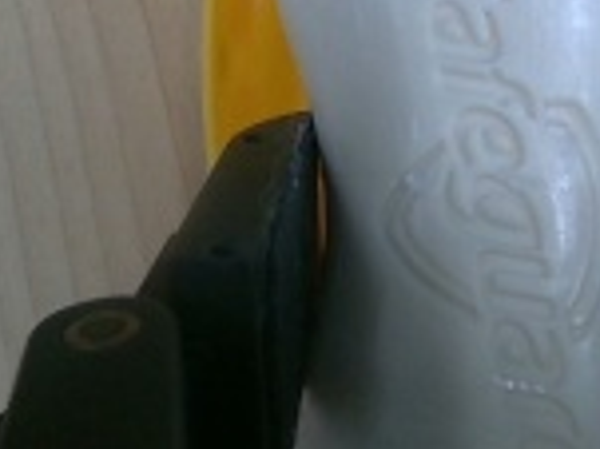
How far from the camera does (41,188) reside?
16.7cm

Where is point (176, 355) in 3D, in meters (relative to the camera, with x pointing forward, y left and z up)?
(0.068, 0.009, -0.010)

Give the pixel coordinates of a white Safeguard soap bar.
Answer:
(502, 240)

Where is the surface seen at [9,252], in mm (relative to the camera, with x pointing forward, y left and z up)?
(169, 52, -5)

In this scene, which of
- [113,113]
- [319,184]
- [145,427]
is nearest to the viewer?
[145,427]

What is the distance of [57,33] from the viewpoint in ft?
0.535

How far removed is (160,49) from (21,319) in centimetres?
5.6

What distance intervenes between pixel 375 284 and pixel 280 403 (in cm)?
1.5

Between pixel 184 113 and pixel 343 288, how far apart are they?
0.085 m

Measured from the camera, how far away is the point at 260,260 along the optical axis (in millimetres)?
72

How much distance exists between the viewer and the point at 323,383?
0.292 ft

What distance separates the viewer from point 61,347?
69 mm

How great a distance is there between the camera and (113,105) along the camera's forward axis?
6.47 inches

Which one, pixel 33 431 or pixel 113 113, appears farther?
pixel 113 113

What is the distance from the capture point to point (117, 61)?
0.163m

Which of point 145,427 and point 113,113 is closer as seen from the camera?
point 145,427

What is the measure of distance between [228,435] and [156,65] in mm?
101

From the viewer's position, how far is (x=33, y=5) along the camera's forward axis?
0.163 metres
